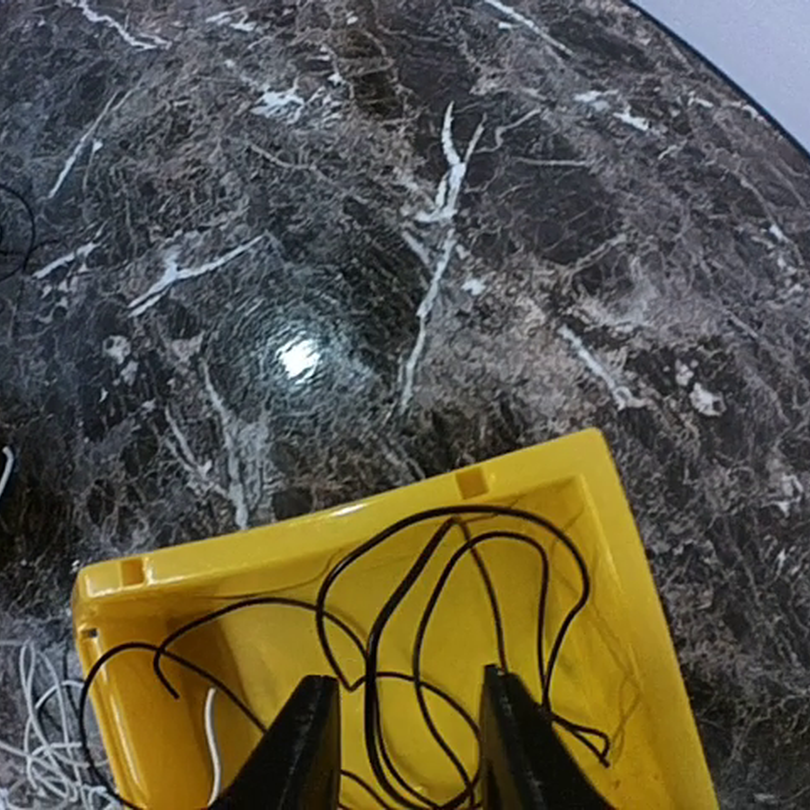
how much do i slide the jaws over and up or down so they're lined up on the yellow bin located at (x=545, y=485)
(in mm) Right by 32 mm, then up by 12 mm.
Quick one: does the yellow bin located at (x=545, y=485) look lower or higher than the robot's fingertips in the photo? Higher.
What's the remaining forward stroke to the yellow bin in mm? ~51 mm.
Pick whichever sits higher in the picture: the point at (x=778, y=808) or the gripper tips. The gripper tips.
